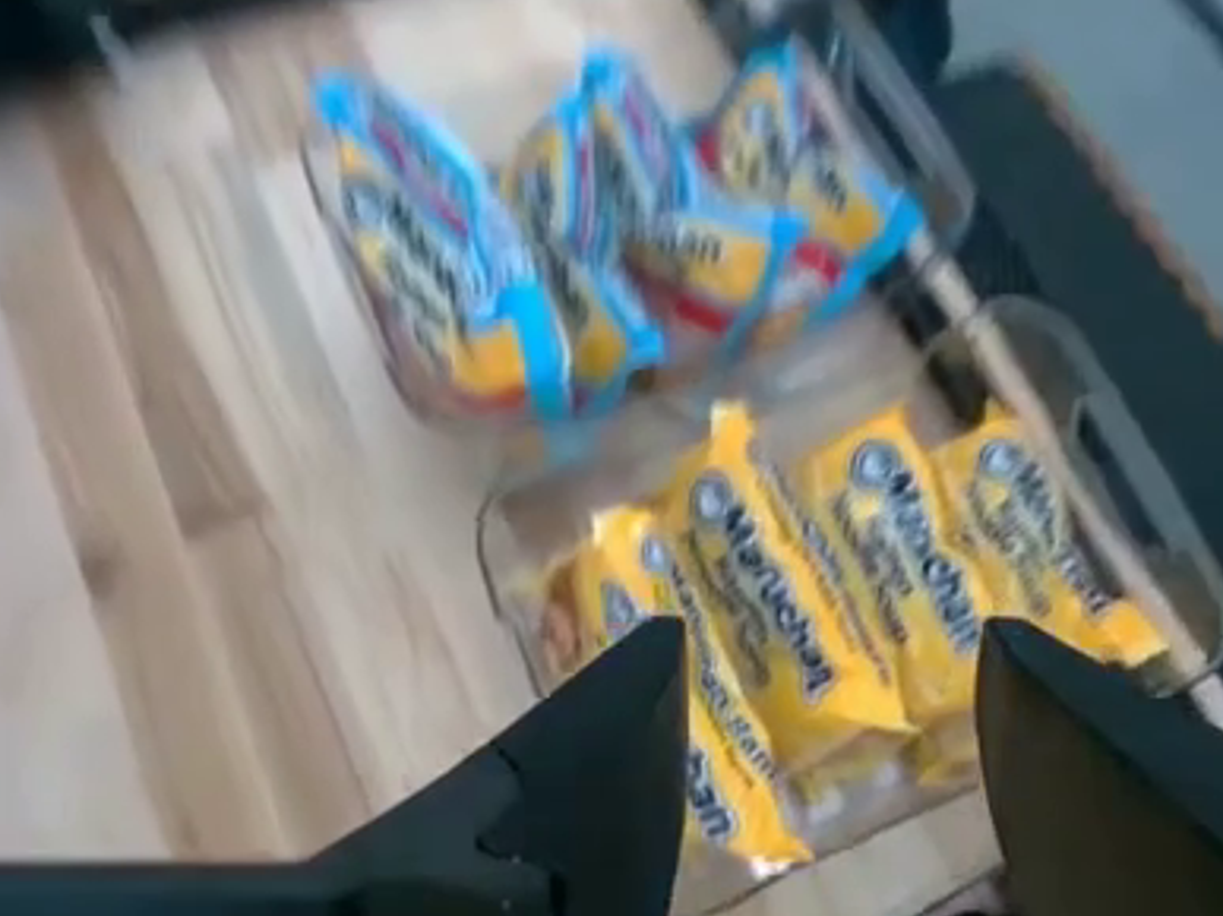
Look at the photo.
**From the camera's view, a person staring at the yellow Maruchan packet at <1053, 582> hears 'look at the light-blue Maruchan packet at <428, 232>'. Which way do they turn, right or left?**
Left.

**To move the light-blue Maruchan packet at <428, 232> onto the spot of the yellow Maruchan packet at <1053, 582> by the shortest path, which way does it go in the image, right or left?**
Right.

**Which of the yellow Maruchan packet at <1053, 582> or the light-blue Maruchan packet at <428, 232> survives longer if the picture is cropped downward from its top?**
The yellow Maruchan packet.

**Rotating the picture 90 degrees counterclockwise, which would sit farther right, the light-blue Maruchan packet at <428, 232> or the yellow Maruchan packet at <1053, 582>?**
The yellow Maruchan packet.

